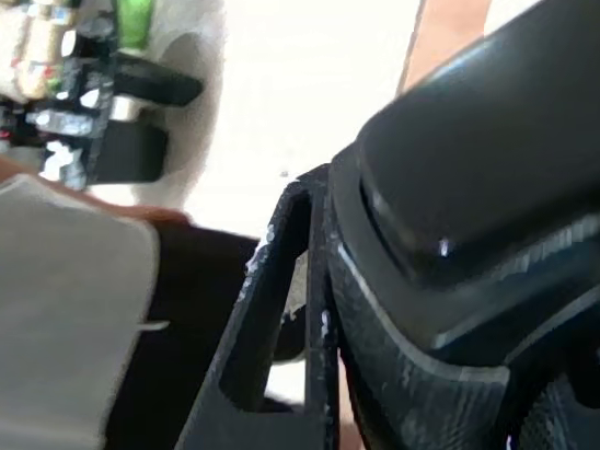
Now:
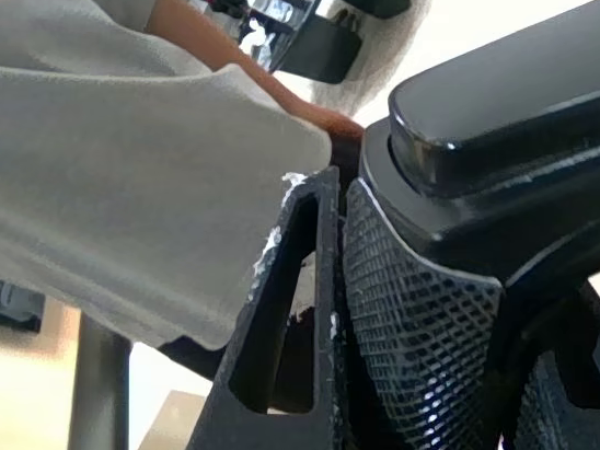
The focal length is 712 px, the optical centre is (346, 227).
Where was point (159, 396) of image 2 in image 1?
out of view
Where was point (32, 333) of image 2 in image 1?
out of view
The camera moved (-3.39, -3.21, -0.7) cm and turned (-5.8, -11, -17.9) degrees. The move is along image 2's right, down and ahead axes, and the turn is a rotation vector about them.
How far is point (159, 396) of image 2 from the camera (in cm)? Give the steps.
Match in image 1: out of view, so can't triangulate
Depth: about 257.3 cm
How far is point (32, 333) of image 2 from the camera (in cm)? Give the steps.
Match in image 1: out of view, so can't triangulate
Depth: about 285.1 cm
